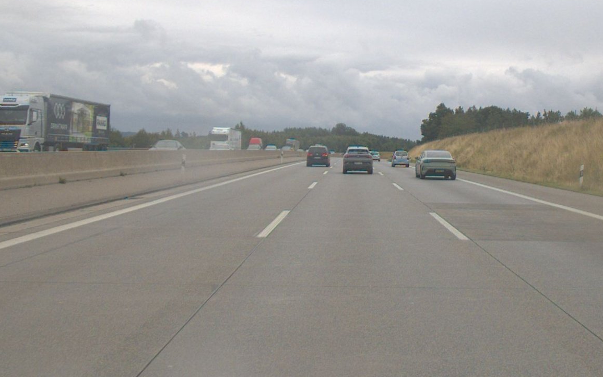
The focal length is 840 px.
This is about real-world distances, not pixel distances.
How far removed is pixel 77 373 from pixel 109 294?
2.98 meters

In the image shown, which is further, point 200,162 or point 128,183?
point 200,162

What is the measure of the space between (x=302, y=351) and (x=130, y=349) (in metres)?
1.28

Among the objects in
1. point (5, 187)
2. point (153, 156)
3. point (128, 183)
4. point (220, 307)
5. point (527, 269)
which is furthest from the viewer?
point (153, 156)

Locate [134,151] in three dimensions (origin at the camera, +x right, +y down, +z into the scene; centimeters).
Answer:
(-669, -144, 3459)

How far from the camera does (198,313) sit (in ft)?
26.0

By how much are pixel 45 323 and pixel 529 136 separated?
69.8 metres

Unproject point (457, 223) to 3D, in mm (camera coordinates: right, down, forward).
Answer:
(3235, 688, 17393)

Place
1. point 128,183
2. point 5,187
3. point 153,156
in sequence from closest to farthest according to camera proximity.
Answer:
point 5,187 → point 128,183 → point 153,156

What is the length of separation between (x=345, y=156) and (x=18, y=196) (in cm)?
3043

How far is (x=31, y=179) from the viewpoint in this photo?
76.6 ft

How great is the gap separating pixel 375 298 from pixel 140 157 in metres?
27.8

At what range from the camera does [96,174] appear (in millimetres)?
29139

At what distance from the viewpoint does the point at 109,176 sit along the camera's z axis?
30507mm

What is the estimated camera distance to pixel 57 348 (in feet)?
21.5

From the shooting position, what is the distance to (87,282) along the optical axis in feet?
31.7

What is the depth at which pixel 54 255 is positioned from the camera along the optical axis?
12.0m

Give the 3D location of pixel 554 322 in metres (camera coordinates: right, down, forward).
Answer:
(2.28, 1.16, 7.52)

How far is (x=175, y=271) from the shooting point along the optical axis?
1056cm

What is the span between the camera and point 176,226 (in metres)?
16.3

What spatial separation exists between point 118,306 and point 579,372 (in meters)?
4.37

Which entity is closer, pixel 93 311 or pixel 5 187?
pixel 93 311

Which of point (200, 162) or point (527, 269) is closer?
point (527, 269)
